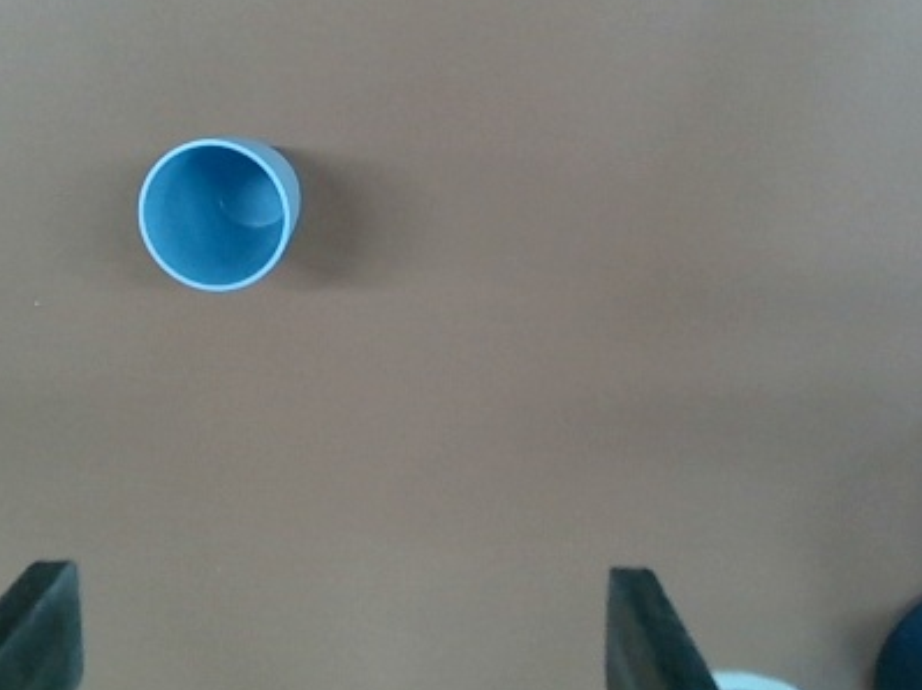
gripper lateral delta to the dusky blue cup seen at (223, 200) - Left 10.2 centimeters
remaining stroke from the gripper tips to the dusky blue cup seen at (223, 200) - 40.1 centimeters
